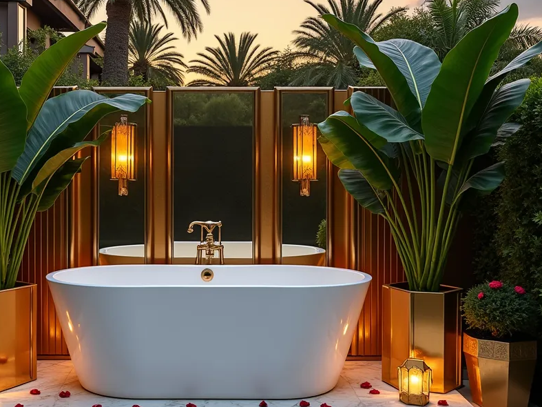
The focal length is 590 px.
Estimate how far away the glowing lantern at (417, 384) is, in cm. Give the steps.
Endpoints: (415, 358), (415, 405)
True size ~ 24.8 cm
Apparent size = 405 - 358 = 47 px
Depth = focal length * true size / apparent size = 590 * 24.8 / 47 = 311.3 cm
